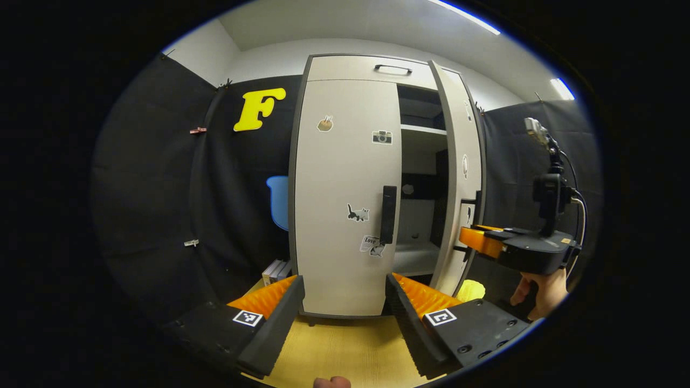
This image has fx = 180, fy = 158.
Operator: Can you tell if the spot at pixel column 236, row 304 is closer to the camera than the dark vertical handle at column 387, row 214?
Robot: yes
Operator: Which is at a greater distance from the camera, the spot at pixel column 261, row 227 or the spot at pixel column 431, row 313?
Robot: the spot at pixel column 261, row 227
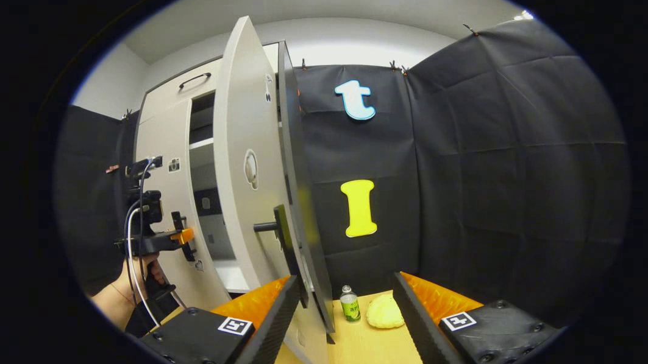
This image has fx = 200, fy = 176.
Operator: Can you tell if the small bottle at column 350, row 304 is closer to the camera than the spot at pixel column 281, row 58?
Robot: no
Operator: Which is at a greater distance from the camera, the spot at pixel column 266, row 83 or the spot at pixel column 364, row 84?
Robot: the spot at pixel column 364, row 84
